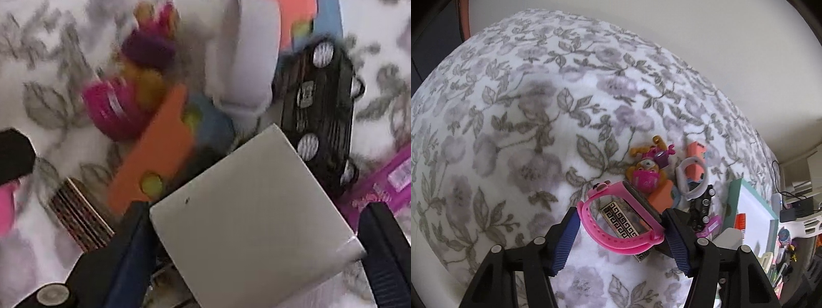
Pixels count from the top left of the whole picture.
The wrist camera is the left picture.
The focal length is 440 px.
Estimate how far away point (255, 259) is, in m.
0.099
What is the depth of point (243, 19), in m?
0.188
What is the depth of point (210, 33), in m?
0.252
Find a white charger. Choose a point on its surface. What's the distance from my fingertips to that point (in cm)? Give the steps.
Where the fingertips would meet: pixel (258, 219), depth ≈ 12.9 cm
White charger: pixel (257, 236), depth ≈ 10.1 cm
Ahead = object depth - fingertip depth = 10.1 - 12.9 = -2.8 cm
Right of the fingertips ≈ 0.0 cm
Down from the fingertips ≈ -0.4 cm
Total distance = sqrt(ahead^2 + right^2 + down^2) = sqrt((-2.8)^2 + 0.0^2 + (-0.4)^2) = 2.8 cm
